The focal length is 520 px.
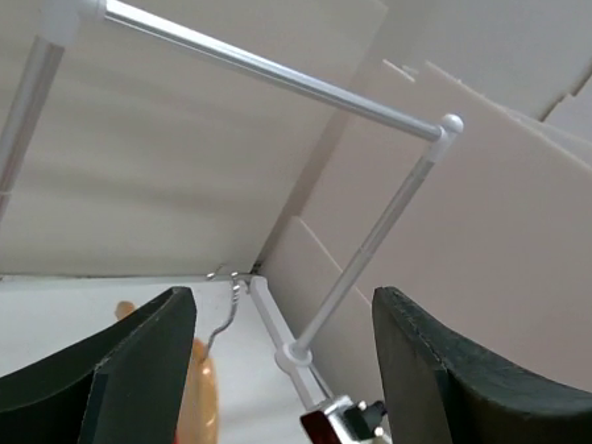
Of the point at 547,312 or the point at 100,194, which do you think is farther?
the point at 100,194

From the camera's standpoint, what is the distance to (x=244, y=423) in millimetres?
720

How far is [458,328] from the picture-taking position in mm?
746

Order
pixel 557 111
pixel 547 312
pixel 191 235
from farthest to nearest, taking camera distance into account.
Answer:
pixel 557 111, pixel 191 235, pixel 547 312

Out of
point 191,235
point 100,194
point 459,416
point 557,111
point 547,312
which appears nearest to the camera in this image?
point 459,416

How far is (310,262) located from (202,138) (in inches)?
12.55

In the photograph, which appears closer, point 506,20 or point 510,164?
point 510,164

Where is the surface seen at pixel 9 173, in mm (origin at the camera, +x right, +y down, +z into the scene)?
(-224, -38, 404)

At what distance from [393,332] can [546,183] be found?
0.641 m

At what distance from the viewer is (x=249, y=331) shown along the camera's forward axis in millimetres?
886

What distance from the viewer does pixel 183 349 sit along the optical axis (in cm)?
13.6

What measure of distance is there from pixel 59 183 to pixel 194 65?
24.2cm

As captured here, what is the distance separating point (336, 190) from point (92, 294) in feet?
1.457

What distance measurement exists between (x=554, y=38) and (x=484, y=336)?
710 millimetres

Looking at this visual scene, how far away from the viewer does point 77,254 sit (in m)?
0.789

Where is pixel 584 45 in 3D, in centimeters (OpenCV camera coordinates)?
(64.7, -39.5, 115.1)

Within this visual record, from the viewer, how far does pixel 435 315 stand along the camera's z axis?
77.4 centimetres

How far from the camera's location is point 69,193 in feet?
2.349

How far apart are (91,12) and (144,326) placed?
31.7cm

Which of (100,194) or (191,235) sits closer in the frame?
(100,194)

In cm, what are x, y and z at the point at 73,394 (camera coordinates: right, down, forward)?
(-3.2, 2.5, 7.4)

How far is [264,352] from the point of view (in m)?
0.860

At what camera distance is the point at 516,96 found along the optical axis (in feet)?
3.713
